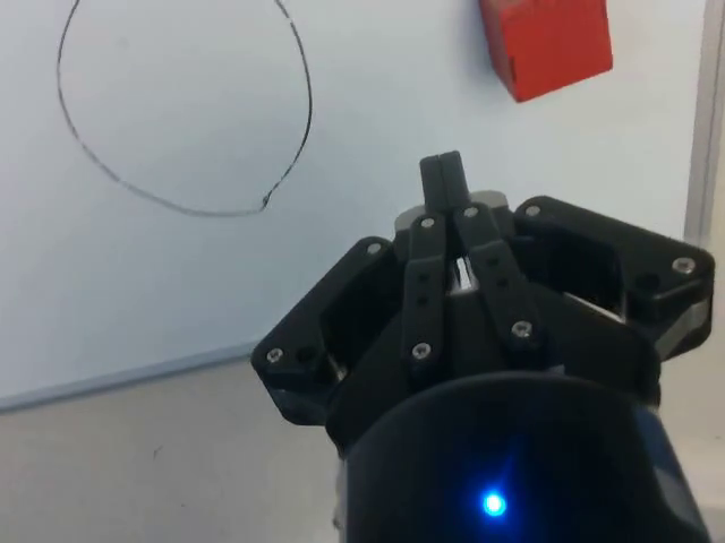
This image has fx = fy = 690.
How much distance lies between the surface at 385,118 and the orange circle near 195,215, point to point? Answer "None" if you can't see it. None
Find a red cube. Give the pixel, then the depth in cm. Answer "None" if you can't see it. 546,43, 32.6 centimeters
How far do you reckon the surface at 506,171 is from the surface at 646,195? About 9.7 centimeters.
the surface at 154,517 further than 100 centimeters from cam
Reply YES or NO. NO.
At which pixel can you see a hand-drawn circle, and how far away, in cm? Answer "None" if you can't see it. 182,108, 38.2 centimeters
